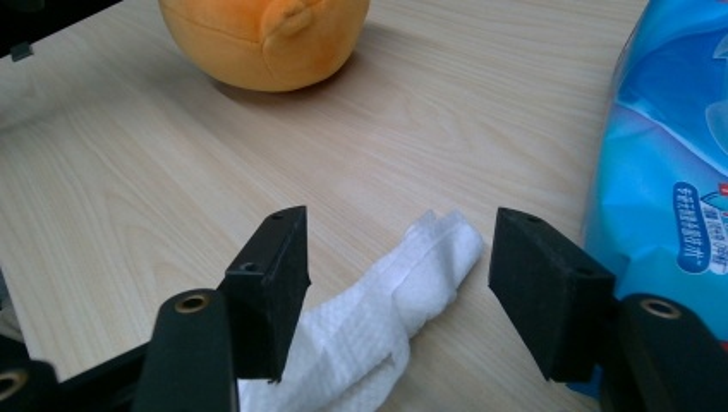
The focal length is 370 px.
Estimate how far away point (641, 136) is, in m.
0.128
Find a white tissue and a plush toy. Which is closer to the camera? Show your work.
White tissue: at (349, 347), depth ≈ 14.2 cm
Plush toy: at (268, 45), depth ≈ 22.4 cm
Depths: 14.2 < 22.4
Closer to the camera: white tissue
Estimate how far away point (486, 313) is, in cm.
15.5
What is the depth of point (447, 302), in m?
0.147
